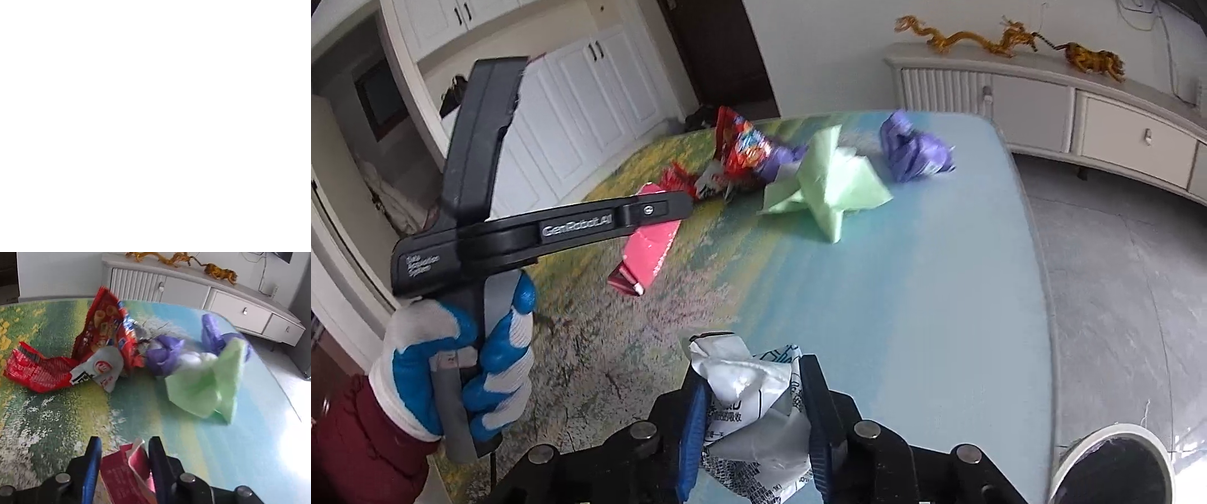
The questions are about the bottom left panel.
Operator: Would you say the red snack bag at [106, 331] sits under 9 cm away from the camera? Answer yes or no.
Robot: no
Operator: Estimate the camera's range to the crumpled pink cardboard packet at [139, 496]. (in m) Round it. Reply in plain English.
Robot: The depth of the crumpled pink cardboard packet at [139, 496] is 0.09 m.
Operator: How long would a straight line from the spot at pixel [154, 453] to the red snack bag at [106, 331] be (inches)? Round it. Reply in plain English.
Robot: The segment joining the spot at pixel [154, 453] and the red snack bag at [106, 331] has a length of 5 in.
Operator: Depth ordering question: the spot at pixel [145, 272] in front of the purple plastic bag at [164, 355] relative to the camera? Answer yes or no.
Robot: no
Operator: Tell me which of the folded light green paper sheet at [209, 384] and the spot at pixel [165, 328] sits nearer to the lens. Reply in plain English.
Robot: Of the two, the folded light green paper sheet at [209, 384] and the spot at pixel [165, 328], the one nearest the camera is the folded light green paper sheet at [209, 384].
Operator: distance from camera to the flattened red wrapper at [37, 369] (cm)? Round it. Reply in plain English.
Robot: The flattened red wrapper at [37, 369] is at a depth of 16 cm.
